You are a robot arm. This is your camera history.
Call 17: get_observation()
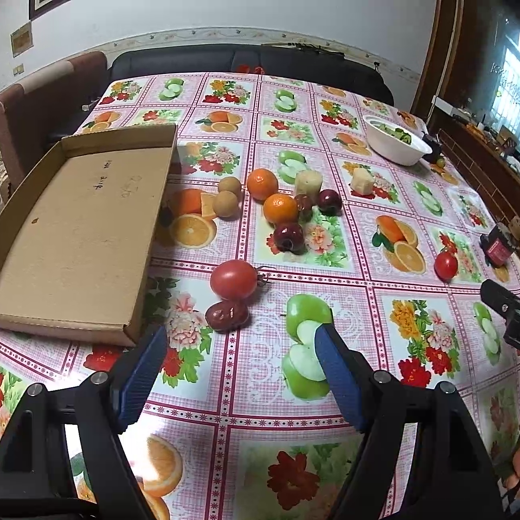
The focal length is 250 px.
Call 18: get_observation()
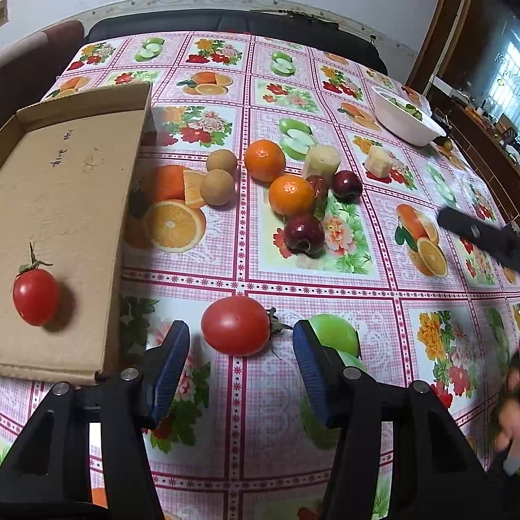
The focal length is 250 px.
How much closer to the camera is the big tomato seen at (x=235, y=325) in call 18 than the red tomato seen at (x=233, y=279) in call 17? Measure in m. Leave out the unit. 0.059
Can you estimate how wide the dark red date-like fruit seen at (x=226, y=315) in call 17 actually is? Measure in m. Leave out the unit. 0.032
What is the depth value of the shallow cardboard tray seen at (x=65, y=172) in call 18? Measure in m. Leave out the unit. 0.177
